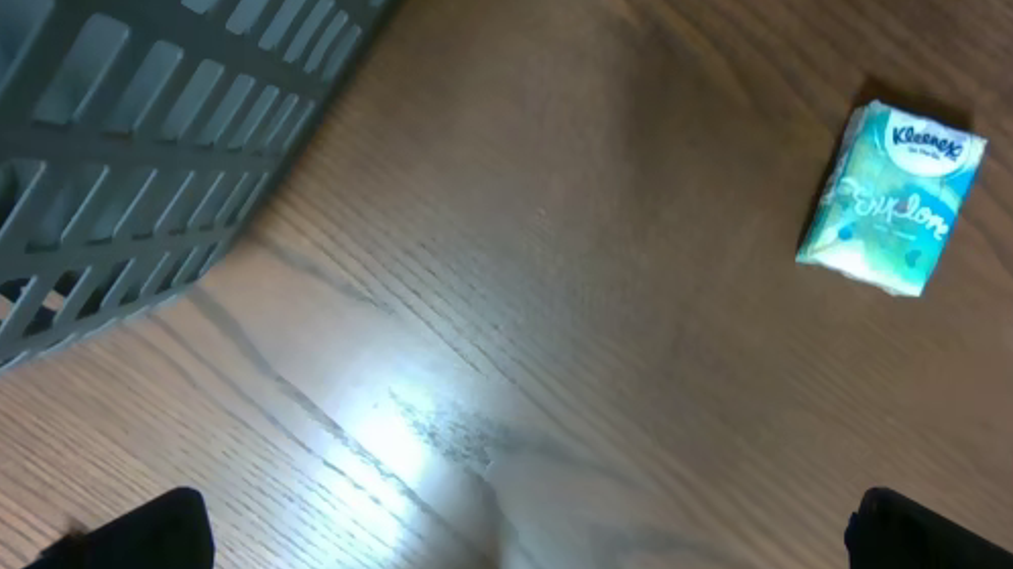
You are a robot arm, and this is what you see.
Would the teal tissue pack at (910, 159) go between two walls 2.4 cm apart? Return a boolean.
false
